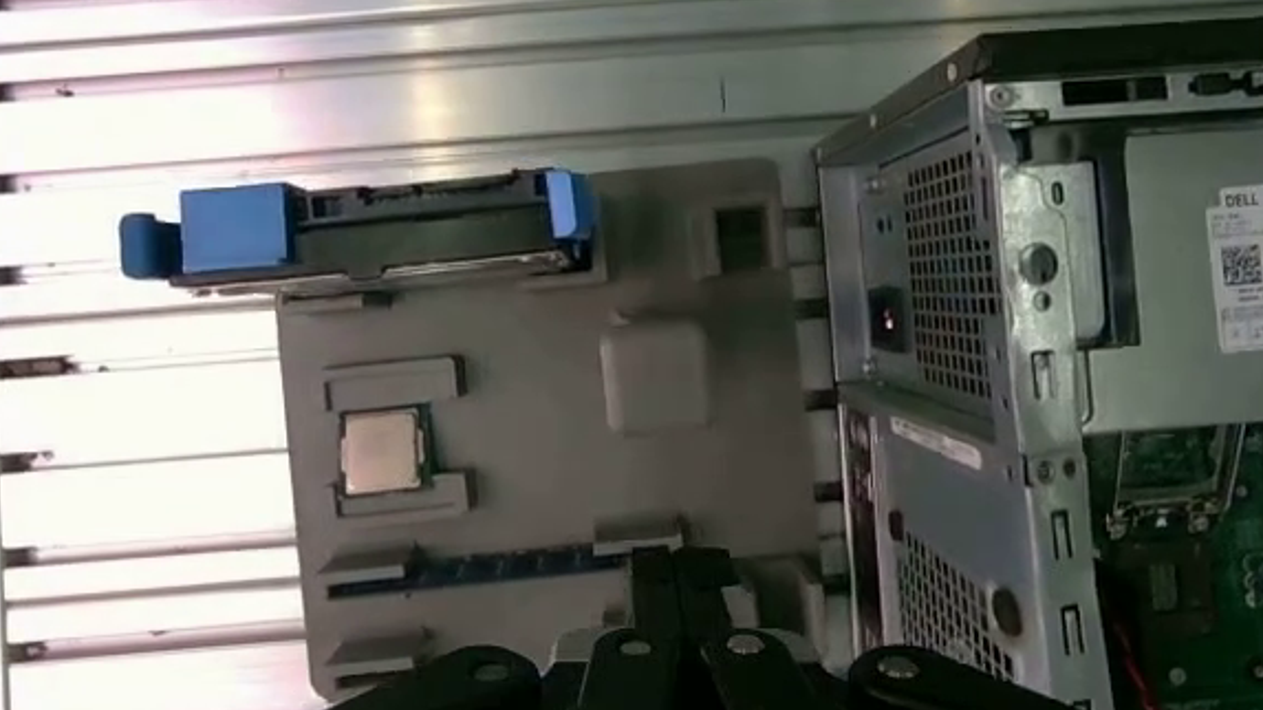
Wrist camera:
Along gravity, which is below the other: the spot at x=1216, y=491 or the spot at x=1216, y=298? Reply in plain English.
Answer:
The one that's lower is the spot at x=1216, y=491.
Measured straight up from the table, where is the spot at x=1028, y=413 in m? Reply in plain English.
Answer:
The spot at x=1028, y=413 is 0.171 meters above the table.
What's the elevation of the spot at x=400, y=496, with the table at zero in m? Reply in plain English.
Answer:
Relative to the table, the height of the spot at x=400, y=496 is 0.016 meters.
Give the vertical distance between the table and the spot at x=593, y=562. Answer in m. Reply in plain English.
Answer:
Relative to the table, the height of the spot at x=593, y=562 is 0.023 meters.
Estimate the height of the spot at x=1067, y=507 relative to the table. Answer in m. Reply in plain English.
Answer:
The spot at x=1067, y=507 is 0.171 meters above the table.
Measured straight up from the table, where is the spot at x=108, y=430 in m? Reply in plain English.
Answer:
Relative to the table, the height of the spot at x=108, y=430 is 0.000 meters.
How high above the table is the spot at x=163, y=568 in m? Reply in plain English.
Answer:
Measured up from the table, the spot at x=163, y=568 is at 0.000 meters.
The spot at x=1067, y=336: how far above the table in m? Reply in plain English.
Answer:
The spot at x=1067, y=336 is 0.171 meters above the table.
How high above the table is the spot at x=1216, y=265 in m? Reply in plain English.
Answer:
The spot at x=1216, y=265 is 0.158 meters above the table.
